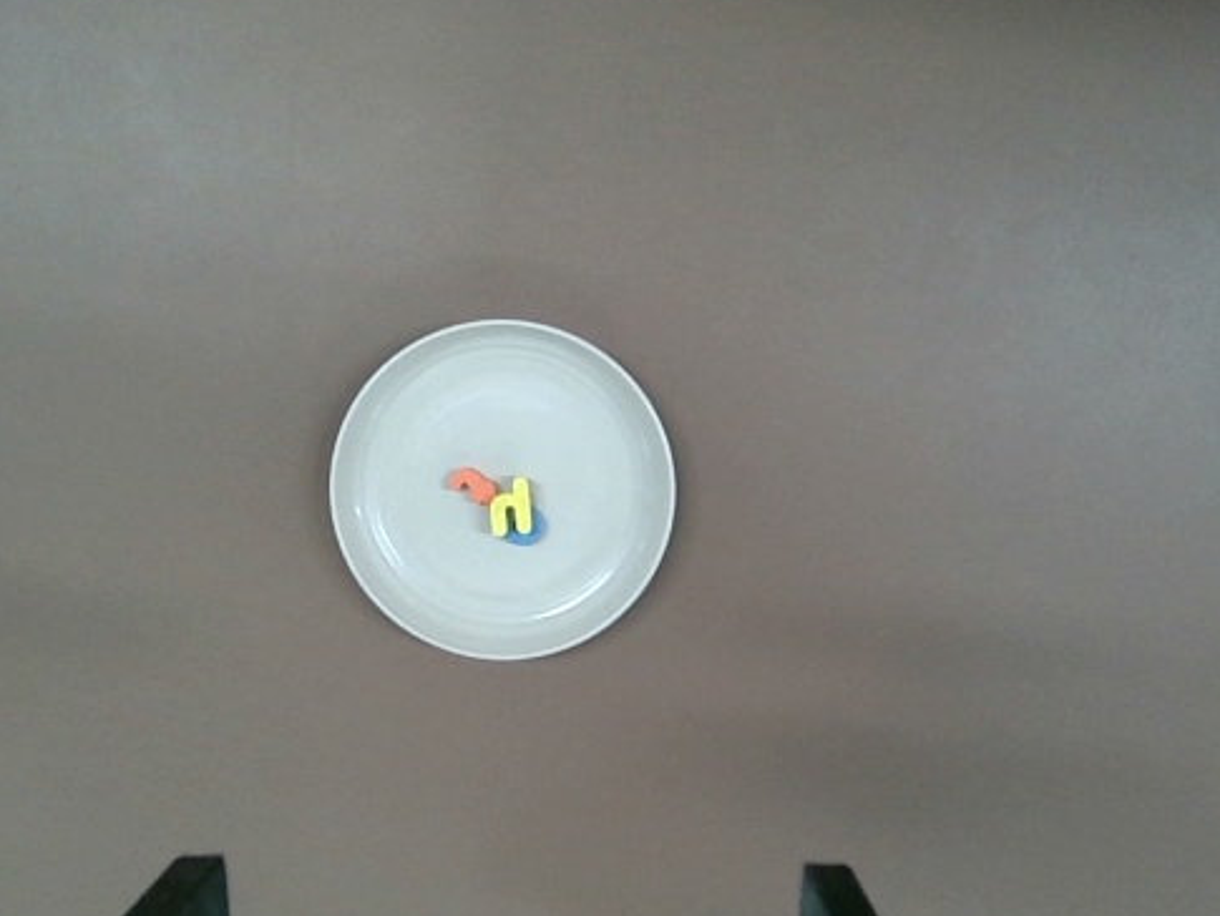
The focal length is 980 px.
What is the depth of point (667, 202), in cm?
55.3
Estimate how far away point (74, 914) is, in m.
0.634
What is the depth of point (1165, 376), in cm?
57.5
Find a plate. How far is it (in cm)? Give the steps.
Pixel: (489, 406)
Opposite edges: (330, 489), (672, 489)
Apparent size = 672 − 330 = 342 px
True size ≈ 19.7 cm
Distance = focal length × true size / apparent size = 980 × 19.7 / 342 = 56.5 cm
